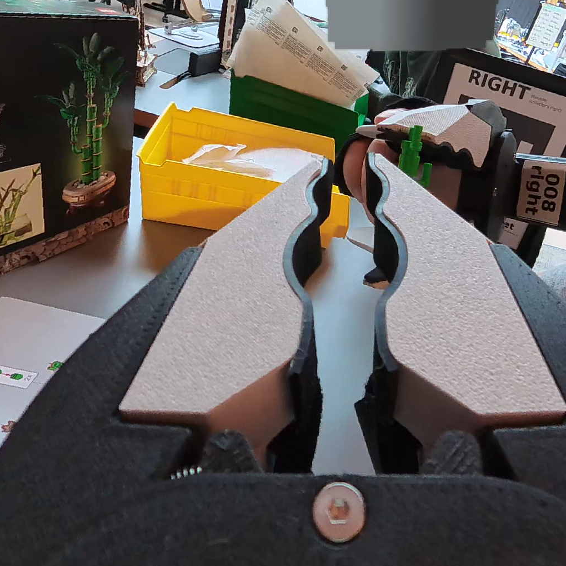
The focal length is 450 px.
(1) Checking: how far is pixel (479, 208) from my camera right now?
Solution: ~244 mm
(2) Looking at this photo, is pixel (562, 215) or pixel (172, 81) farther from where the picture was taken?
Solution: pixel (172, 81)
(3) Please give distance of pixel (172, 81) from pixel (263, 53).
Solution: ~312 mm
